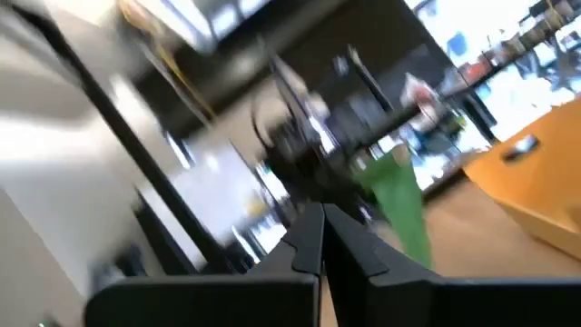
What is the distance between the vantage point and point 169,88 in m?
3.739

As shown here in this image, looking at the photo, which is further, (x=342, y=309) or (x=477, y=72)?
(x=477, y=72)

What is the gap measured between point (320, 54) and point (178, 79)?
1.848 metres

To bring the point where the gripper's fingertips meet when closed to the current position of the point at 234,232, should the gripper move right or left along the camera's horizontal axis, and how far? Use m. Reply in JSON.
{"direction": "left", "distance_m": 0.691}

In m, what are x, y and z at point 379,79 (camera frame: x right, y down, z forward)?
(1.024, -1.057, 3.589)

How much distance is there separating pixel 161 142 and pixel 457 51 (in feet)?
12.183

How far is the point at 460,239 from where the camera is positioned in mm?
529

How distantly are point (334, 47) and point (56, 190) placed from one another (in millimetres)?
3420

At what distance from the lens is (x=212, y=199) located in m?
3.294

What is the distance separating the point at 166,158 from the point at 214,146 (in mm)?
618

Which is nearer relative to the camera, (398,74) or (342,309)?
(342,309)

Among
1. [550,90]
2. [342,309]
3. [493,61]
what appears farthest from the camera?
[550,90]

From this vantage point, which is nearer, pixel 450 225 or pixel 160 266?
pixel 450 225

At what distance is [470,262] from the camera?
1.499 feet

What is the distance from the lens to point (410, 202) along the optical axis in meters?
0.303

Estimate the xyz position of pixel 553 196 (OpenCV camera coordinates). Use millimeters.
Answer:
(386, 46, 437)

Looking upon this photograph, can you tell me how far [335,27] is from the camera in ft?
12.072

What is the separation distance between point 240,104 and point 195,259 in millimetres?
1988

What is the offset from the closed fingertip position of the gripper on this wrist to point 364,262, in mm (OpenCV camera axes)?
(4, 2, -45)

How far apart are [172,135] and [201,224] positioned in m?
3.271

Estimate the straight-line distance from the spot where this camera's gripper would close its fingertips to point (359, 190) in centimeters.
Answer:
27.4

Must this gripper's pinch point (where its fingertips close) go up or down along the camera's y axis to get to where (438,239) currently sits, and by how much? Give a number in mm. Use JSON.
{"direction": "down", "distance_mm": 127}

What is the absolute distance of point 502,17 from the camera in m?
3.144

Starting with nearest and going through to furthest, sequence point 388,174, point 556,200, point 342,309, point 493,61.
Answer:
point 342,309, point 388,174, point 556,200, point 493,61

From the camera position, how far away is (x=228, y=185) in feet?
11.402

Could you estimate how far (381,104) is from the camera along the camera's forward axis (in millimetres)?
1573

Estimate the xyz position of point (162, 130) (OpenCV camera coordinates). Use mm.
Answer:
(-1723, -457, 3760)
